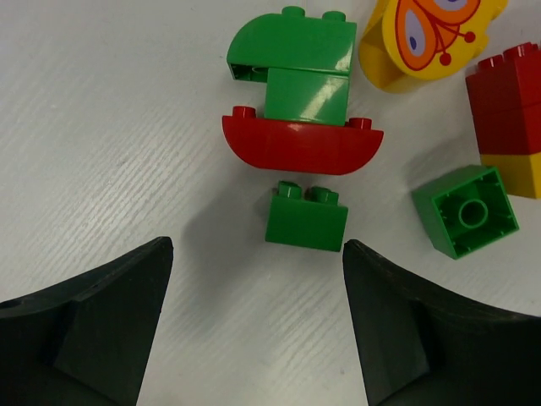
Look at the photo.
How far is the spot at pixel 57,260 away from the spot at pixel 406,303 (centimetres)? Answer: 15.9 centimetres
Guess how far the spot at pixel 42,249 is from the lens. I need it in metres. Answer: 0.160 metres
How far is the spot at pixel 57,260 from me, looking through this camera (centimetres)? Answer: 16.1 centimetres
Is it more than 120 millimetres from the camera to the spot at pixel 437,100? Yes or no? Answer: yes
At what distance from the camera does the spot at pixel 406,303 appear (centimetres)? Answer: 8.1 centimetres
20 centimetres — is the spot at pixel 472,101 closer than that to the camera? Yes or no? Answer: yes
